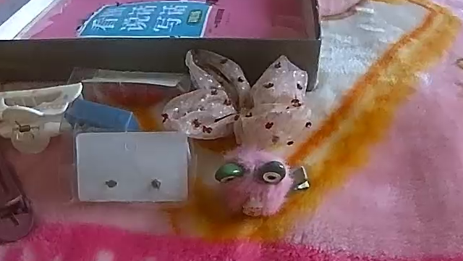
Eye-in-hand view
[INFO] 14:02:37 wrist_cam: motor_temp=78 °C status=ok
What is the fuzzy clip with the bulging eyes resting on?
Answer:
The fuzzy blanket.
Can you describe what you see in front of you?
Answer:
A pink, white and orange fuzzy blanket is spread out with small accessories lying on it. There is a sheer bow with dark red spots, a fuzzy pink clip with bulging eyes, a white card holding two small studs, a blue block-like item and a white claw clip. Behind them is a shallow dark-sided box with a blue-covered item bearing Chinese characters inside.
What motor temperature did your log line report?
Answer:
78 °C
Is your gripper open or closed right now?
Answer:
I can't tell, because no part of my gripper is clearly visible in this view.
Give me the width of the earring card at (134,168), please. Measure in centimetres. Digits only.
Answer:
4.0
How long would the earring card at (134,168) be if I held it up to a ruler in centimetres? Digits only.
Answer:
6.7
